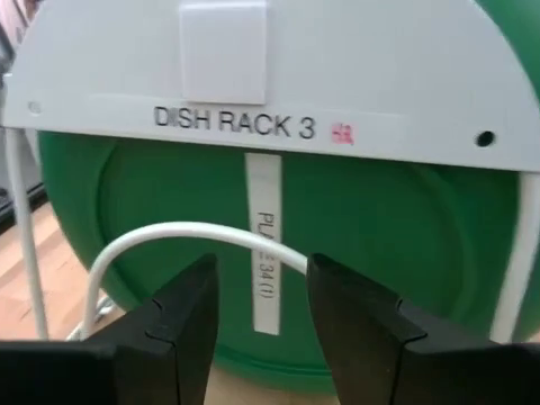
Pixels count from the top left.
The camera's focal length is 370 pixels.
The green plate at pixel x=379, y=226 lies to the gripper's right.
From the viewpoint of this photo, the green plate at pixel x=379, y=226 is 0.12 metres away.
